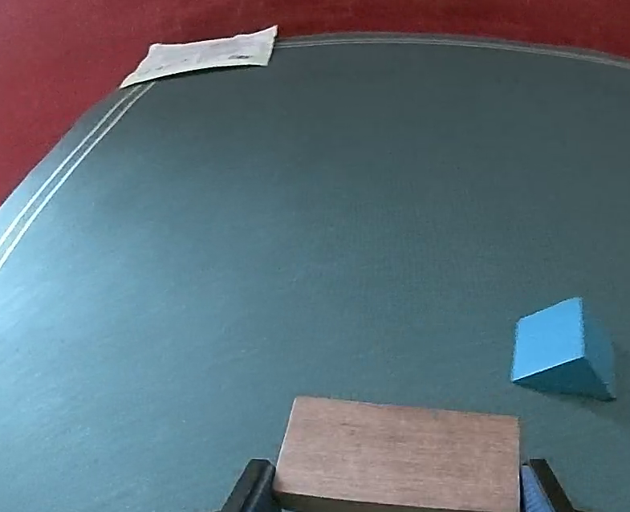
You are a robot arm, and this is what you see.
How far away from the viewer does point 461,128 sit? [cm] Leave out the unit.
26.9
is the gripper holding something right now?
yes, it is
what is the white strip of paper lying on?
it's lying on the far edge of the dark green surface.
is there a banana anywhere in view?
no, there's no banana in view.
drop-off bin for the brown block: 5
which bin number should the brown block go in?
bin 5
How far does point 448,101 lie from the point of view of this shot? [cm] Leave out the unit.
30.0
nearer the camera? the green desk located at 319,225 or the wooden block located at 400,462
wooden block
